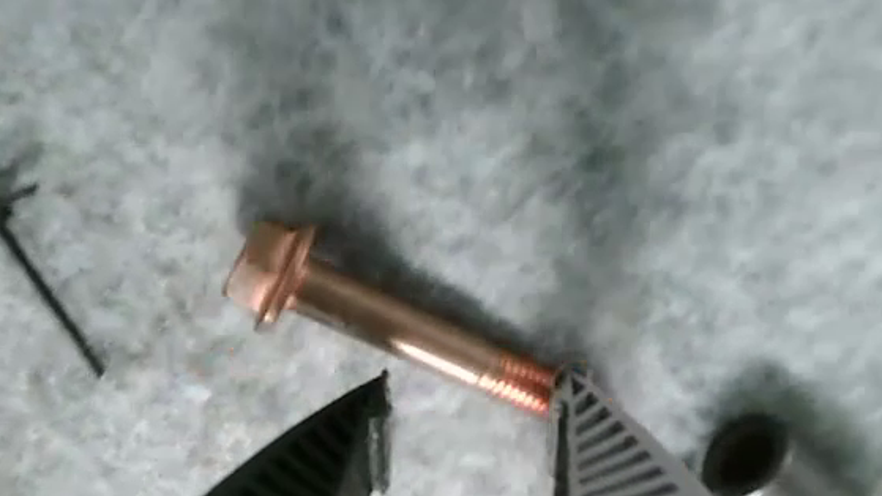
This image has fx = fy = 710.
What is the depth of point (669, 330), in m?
0.117
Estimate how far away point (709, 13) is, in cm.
9.5
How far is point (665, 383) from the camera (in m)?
0.122
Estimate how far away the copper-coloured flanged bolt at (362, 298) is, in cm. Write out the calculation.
Physical span: about 5.1 cm
Edges: (238, 257), (528, 355)
Span in pixels = sqrt((528 - 238)^2 + (355 - 257)^2) = 306 px
Distance from the camera = focal length * physical span / span in pixels = 710 * 5.1 / 306 = 11.8 cm
